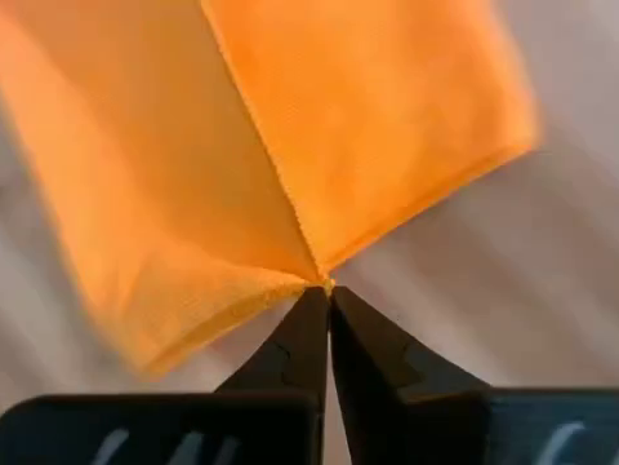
Input: The spot at pixel (392, 229) closer than 16 in to the lens?
Output: yes
Input: Tell me the distance from the viewpoint to the spot at pixel (374, 115).
Output: Along the camera's viewing axis, the spot at pixel (374, 115) is 7.0 in out.
Input: What's the straight distance from the spot at pixel (89, 49) over to the spot at pixel (426, 218)?
Output: Straight-line distance, the spot at pixel (89, 49) to the spot at pixel (426, 218): 7.0 in.
Input: How far into the scene is the spot at pixel (108, 215), counting from the camera?
Output: The spot at pixel (108, 215) lies at roughly 7.9 in from the camera.
Input: So is the spot at pixel (426, 218) further from the camera than 20 in, would you say?
Output: no
Input: distance the spot at pixel (402, 82) and the spot at pixel (108, 215)
Output: Between the spot at pixel (402, 82) and the spot at pixel (108, 215), the distance is 5.9 in.
Input: Does the spot at pixel (402, 82) fall at a range of less than 11 in from the camera?
Output: yes
Input: I want to know how far the spot at pixel (392, 229) is from the spot at pixel (271, 129).
Output: As the crow flies, the spot at pixel (392, 229) to the spot at pixel (271, 129) is 2.7 in.
